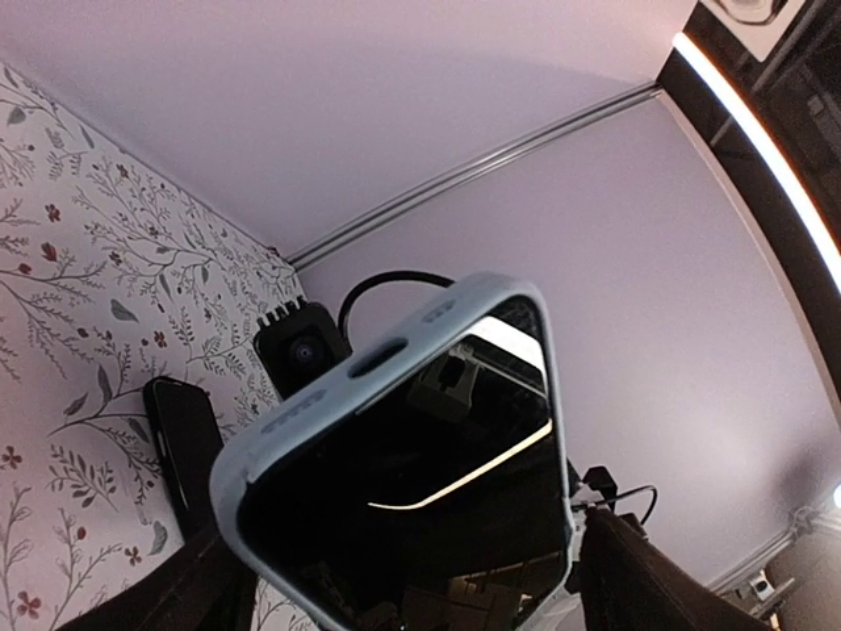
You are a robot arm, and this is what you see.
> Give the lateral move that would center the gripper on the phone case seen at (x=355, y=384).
1 cm to the left
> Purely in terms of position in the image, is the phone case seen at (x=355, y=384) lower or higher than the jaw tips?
Higher
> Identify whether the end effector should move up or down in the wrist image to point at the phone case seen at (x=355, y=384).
Up
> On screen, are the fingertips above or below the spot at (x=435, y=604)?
Above
